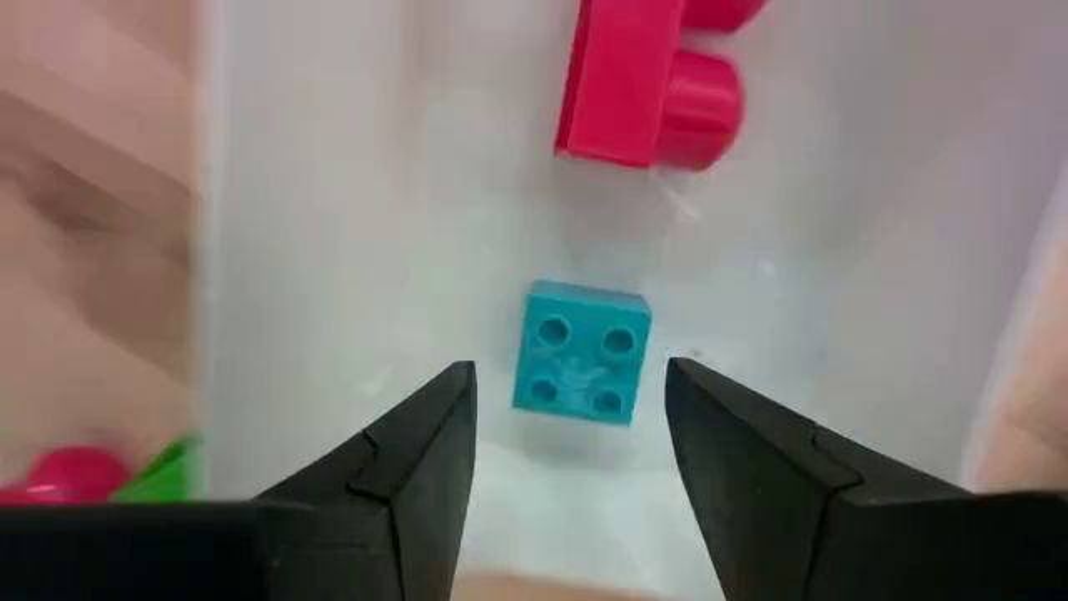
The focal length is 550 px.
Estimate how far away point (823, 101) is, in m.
0.14
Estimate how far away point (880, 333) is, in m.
0.16
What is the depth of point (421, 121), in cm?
15.3
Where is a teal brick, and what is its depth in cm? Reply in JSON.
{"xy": [581, 354], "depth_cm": 14.4}
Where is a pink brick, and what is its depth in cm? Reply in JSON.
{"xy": [648, 84], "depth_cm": 11.3}
